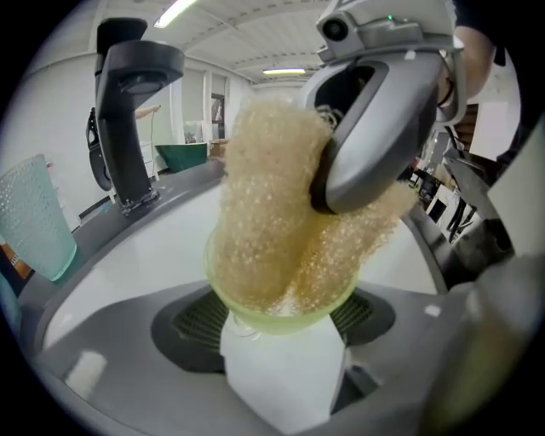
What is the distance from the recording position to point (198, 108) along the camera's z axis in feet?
8.627

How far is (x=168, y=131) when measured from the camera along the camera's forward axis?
2223mm

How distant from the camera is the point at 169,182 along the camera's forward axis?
16.6 cm

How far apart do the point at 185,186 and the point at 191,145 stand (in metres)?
3.177

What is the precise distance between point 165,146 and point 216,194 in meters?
2.987

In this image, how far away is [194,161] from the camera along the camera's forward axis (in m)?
2.584

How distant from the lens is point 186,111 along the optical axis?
2.384 meters

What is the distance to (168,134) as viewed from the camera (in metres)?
2.260

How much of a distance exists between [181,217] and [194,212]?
0.018 m

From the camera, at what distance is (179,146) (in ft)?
6.803

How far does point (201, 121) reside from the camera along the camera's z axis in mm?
2919

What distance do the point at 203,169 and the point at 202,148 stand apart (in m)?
3.365

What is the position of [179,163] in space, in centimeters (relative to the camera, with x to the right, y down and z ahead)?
(-202.1, -115.1, 223.1)

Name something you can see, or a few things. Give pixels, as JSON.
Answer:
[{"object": "pale green cup", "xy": [283, 324]}, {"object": "mesh scrubber", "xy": [273, 212]}]

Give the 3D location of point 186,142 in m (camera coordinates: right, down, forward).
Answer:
(-2.403, -2.028, 2.781)
